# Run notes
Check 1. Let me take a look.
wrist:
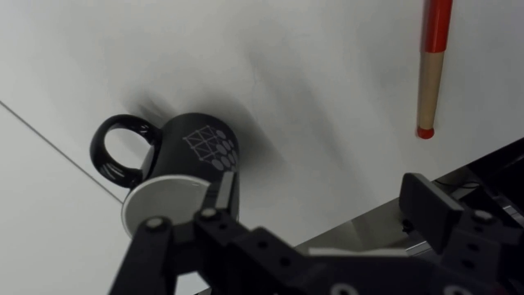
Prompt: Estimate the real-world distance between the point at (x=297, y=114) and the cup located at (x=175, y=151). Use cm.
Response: Just about 12.1cm.

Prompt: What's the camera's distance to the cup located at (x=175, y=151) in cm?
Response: About 22.4cm from the camera.

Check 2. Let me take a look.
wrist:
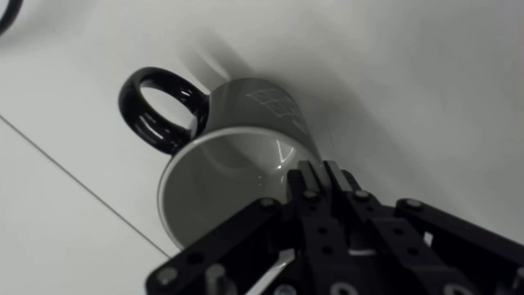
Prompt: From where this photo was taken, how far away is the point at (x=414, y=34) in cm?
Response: Its depth is about 21.1cm.

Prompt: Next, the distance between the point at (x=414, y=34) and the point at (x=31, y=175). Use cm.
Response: I'd say 34.9cm.

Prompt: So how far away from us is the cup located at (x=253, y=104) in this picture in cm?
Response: About 15.6cm from the camera.

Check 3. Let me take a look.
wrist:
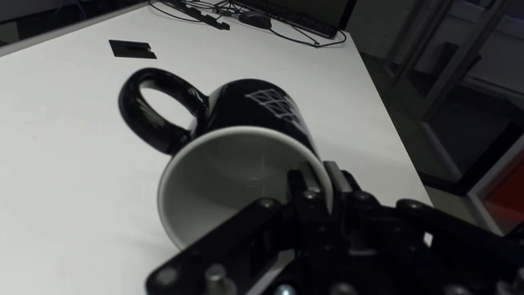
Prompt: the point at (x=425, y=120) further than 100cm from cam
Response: yep

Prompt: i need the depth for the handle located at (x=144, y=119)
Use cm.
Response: Roughly 15.3cm.

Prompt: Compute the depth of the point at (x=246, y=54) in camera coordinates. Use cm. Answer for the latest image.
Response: The point at (x=246, y=54) sits about 76.7cm away.

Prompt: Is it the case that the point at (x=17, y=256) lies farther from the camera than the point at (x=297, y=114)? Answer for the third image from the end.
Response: yep

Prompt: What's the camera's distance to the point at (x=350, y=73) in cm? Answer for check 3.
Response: It's 85.5cm away.

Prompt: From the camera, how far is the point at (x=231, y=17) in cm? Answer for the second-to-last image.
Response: 21.7cm or so.

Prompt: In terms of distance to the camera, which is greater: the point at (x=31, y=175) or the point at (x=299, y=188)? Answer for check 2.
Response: The point at (x=31, y=175), by depth.

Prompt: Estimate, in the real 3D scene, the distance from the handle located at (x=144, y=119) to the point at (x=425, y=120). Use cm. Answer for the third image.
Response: Straight line: 321.8cm.

